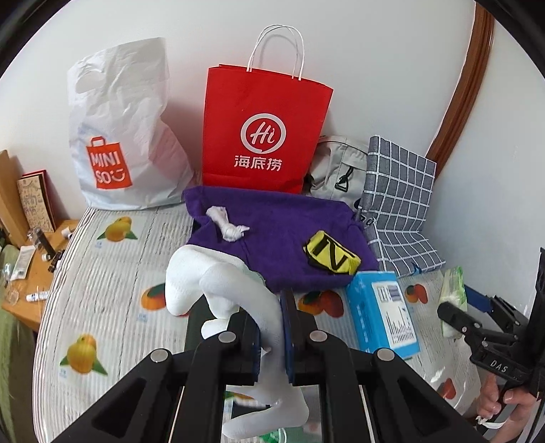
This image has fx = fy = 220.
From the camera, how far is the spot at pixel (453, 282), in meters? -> 0.169
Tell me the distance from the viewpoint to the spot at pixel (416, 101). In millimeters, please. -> 482
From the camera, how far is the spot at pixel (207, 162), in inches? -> 16.8
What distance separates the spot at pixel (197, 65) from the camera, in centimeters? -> 36.7
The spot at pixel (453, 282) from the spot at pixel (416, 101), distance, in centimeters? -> 58.1
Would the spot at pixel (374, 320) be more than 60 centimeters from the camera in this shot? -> no
